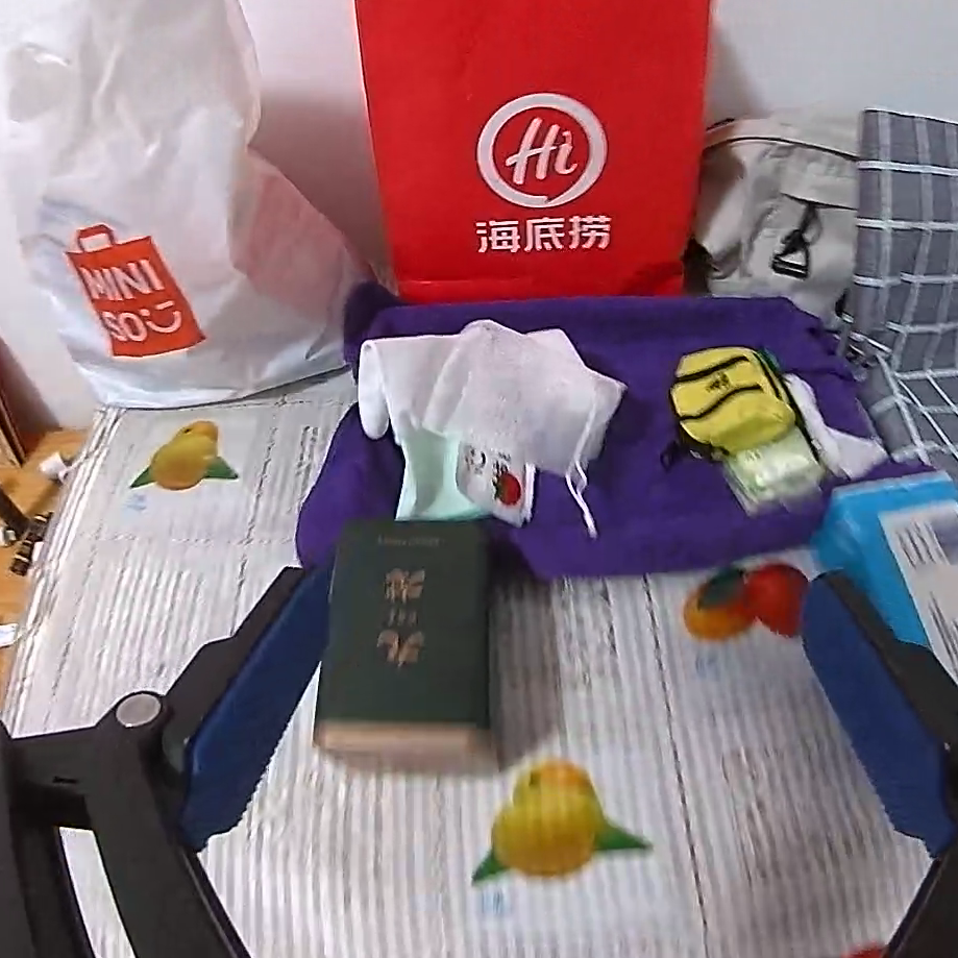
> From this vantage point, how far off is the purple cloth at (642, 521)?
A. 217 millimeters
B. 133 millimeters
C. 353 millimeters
C.
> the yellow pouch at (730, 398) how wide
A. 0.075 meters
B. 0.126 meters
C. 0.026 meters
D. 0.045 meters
A.
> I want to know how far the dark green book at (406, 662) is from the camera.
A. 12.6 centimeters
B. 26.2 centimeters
B.
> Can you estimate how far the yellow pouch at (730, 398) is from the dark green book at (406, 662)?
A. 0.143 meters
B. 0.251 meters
B.
